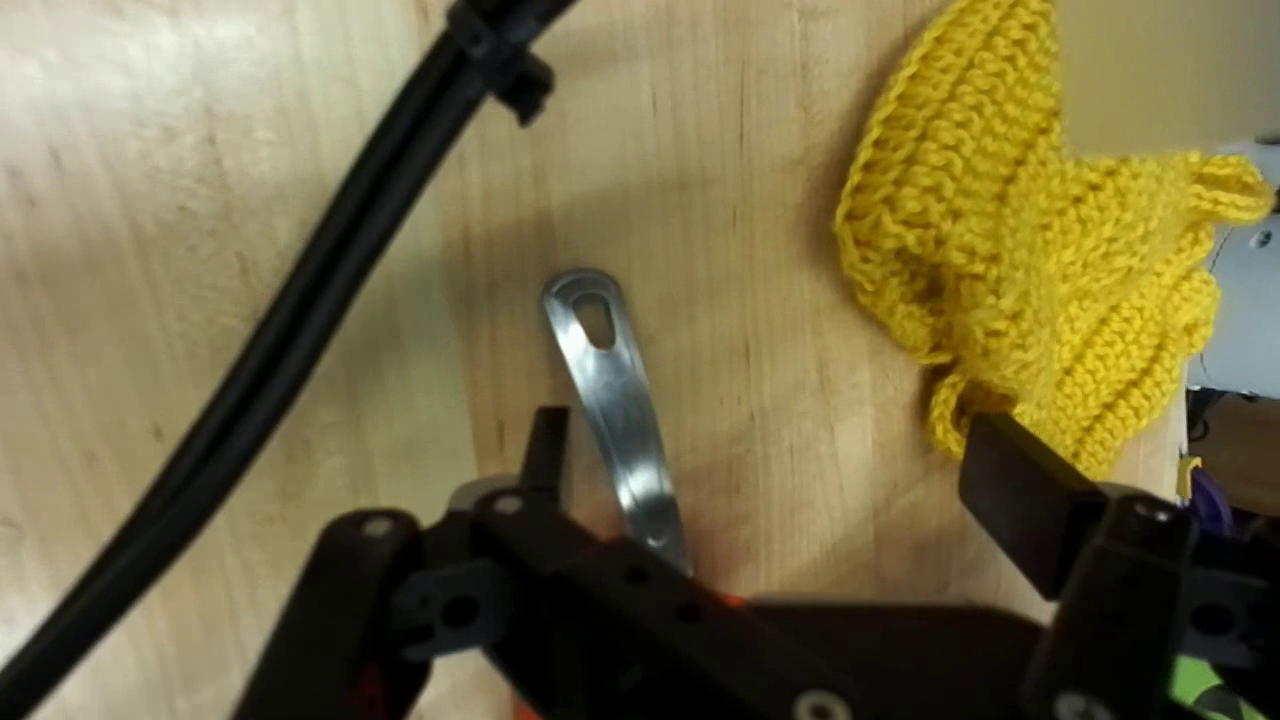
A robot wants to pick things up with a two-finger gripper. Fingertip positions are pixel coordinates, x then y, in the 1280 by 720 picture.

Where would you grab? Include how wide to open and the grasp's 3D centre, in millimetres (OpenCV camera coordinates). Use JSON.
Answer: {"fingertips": [[549, 457], [677, 399]], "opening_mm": 38, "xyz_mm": [-6, 17, 183]}

